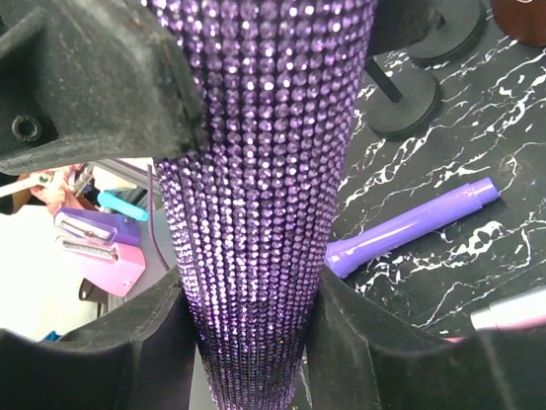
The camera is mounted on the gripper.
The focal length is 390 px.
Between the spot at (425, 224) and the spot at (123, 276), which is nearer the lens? The spot at (425, 224).
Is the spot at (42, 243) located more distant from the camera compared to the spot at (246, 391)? Yep.
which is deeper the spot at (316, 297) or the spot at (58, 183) The spot at (58, 183).
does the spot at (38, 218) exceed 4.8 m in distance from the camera Nope.
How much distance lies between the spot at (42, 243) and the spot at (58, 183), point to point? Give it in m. 1.373 m.
